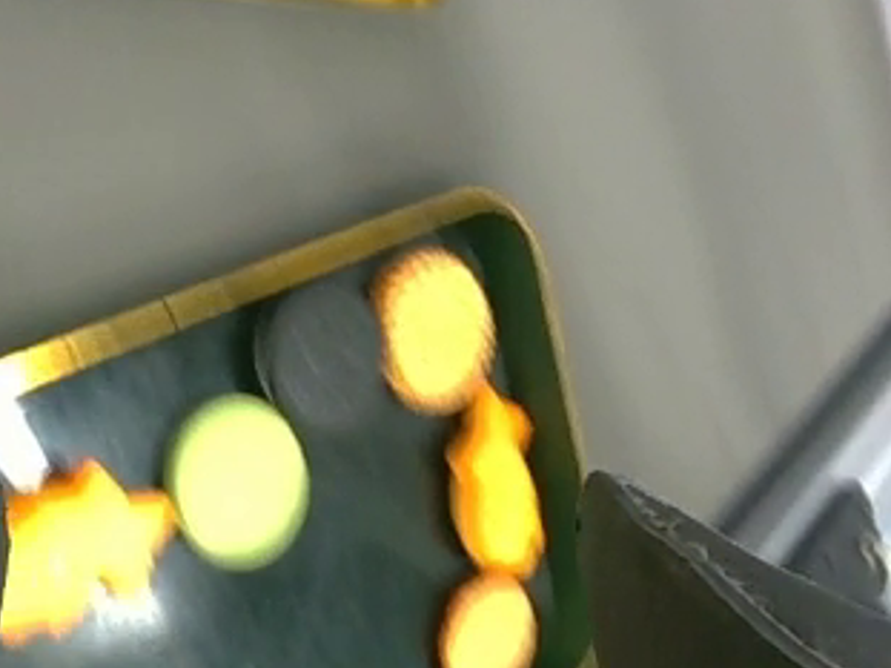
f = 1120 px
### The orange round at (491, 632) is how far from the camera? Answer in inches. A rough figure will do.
Its depth is about 15 inches.

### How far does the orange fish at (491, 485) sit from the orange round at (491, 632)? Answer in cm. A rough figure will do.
Roughly 5 centimeters in a straight line.

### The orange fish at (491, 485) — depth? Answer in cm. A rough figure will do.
38 centimeters or so.

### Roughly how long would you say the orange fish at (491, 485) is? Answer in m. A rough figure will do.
It comes to about 0.06 meters.

